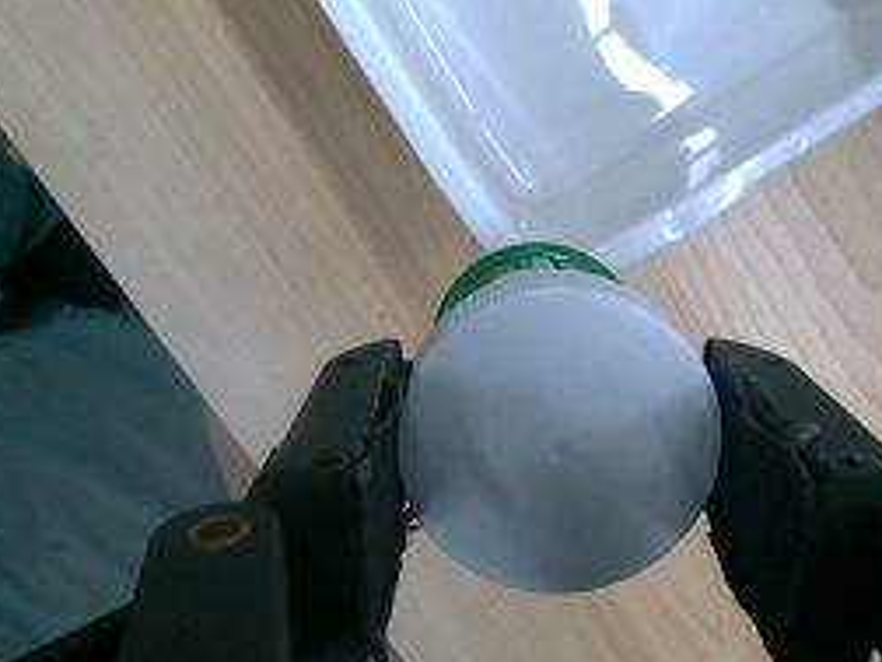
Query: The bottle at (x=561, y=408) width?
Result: 3.8 cm
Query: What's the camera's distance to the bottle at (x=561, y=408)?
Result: 9.0 cm
